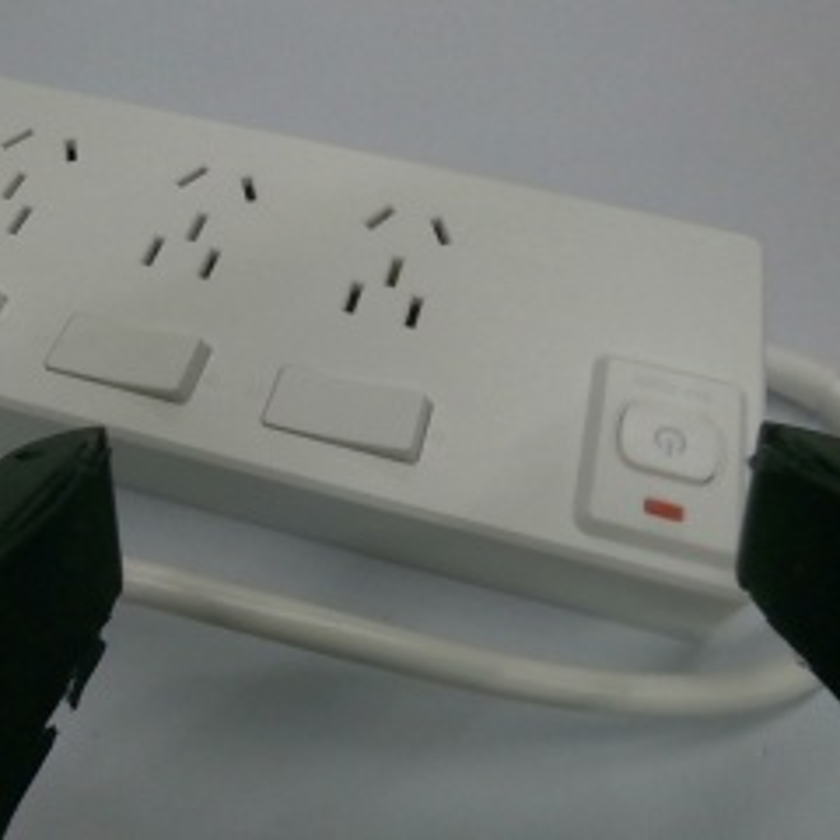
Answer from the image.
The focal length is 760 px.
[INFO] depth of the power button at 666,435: 14 cm
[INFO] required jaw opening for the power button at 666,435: 2 cm
